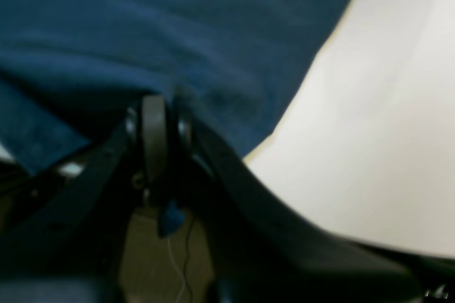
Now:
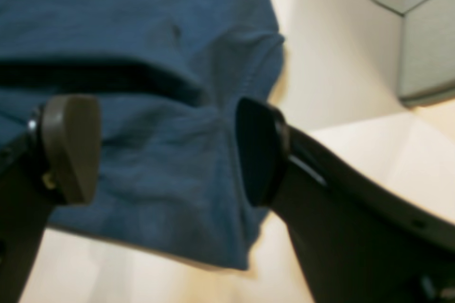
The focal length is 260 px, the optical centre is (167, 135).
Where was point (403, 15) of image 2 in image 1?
out of view
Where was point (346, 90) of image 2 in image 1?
out of view
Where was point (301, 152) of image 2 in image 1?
on the gripper
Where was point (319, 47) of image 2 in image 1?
out of view
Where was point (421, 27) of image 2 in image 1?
out of view
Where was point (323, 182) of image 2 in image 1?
on the gripper
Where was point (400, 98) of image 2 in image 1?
out of view
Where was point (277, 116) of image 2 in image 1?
on the gripper
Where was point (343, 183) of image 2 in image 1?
on the gripper
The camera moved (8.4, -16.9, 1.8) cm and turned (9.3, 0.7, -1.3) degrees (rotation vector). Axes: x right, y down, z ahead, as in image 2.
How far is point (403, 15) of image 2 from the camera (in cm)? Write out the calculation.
Same point in image 1: out of view, so can't triangulate
Depth by eye ≈ 28.6 cm
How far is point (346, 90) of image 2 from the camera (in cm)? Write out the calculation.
Same point in image 1: out of view, so can't triangulate
Depth by eye ≈ 25.6 cm
